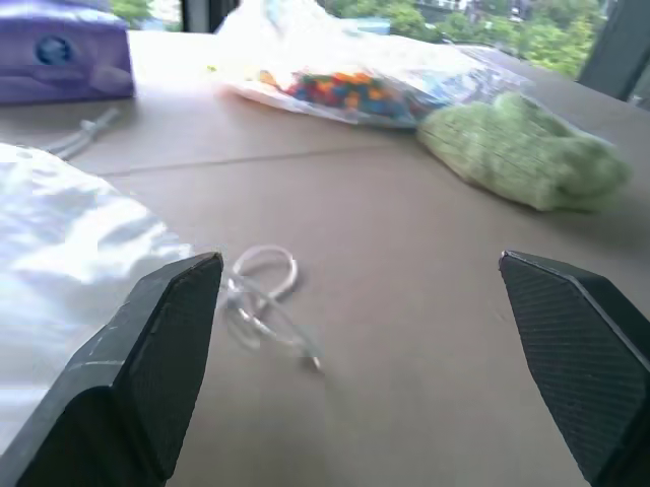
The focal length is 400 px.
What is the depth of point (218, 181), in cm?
26.5
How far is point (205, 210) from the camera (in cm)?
23.2
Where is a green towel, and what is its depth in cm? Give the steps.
Position in the image: (506, 146)
Edges: (442, 109), (608, 201)
Apparent size = sqrt((608 - 442)^2 + (201 - 109)^2) = 190 px
Physical size: about 14.8 cm
Depth = focal length * physical size / apparent size = 400 * 14.8 / 190 = 31.2 cm
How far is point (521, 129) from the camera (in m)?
0.295
